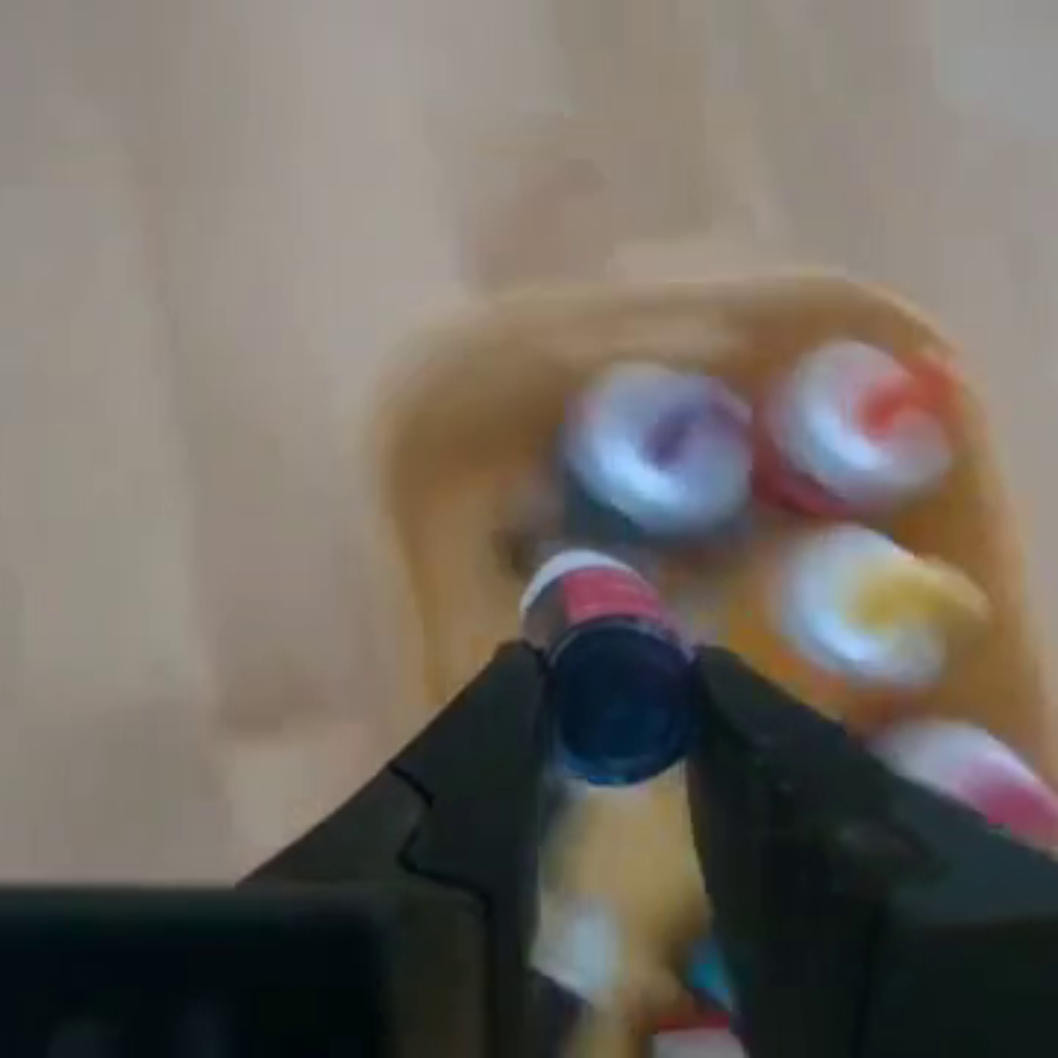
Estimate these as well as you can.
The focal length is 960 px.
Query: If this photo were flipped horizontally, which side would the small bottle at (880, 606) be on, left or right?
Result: left
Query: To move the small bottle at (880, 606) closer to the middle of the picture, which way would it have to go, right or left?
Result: left
